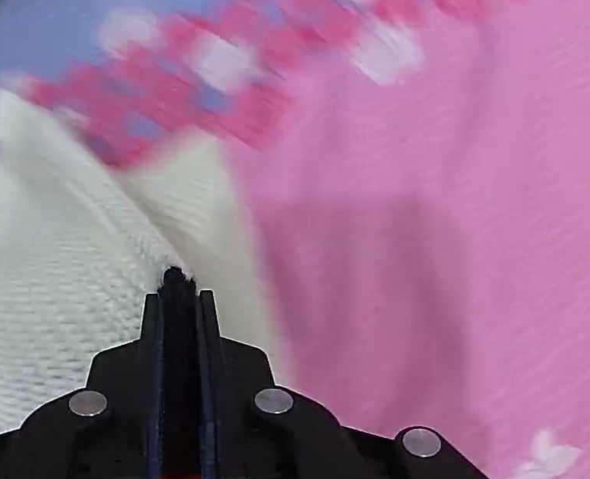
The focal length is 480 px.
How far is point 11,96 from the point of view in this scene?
252 mm

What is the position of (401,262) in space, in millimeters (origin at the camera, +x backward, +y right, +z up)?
(-192, 44, -10)

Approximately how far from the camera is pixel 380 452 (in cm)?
7.8

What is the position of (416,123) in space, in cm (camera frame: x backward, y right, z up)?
(-21.2, 5.8, 5.2)

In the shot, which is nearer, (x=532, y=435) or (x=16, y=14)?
(x=532, y=435)

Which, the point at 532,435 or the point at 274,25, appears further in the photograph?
the point at 274,25

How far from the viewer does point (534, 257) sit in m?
0.181

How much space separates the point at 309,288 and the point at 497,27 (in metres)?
0.168

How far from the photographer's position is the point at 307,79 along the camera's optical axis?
0.754 ft

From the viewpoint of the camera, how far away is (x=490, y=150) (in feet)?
0.656

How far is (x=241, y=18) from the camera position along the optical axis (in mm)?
251

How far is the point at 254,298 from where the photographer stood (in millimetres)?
196

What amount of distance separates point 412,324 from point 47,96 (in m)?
0.250

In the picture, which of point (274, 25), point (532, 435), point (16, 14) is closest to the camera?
point (532, 435)

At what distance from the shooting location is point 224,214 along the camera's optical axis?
0.693 feet

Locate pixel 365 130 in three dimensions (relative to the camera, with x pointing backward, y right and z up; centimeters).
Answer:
(-21.5, 3.4, 4.9)

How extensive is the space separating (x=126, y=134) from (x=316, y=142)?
0.103m

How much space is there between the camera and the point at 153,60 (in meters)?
0.254

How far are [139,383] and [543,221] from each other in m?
0.173

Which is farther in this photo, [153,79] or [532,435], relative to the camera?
[153,79]

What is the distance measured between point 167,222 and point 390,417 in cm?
13.0

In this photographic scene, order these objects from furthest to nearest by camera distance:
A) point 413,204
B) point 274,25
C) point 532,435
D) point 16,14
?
point 16,14
point 274,25
point 413,204
point 532,435

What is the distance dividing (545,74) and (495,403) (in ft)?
0.505
